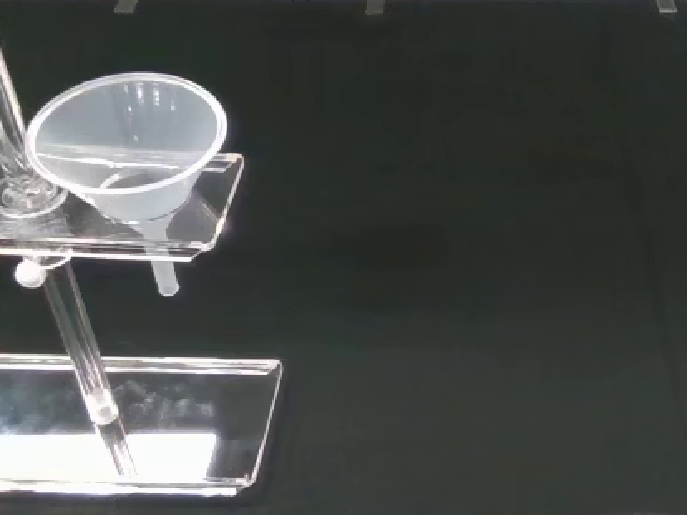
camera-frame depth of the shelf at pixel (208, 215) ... 49.9 centimetres.
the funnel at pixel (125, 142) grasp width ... 8.0 centimetres.
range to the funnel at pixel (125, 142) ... 51.2 centimetres.
